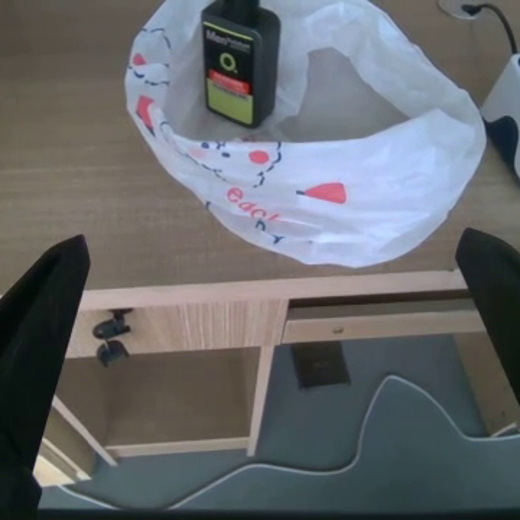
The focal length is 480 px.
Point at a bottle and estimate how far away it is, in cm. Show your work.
Location: (239, 58)
Endpoints: (204, 65), (276, 65)
Apparent size = 276 - 204 = 72 px
Physical size ≈ 6.5 cm
Distance = focal length · physical size / apparent size = 480 · 6.5 / 72 = 43.3 cm
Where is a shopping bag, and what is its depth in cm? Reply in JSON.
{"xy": [344, 188], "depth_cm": 29.1}
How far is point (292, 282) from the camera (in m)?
0.37
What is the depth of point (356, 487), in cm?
96.2
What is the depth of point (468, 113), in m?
0.40
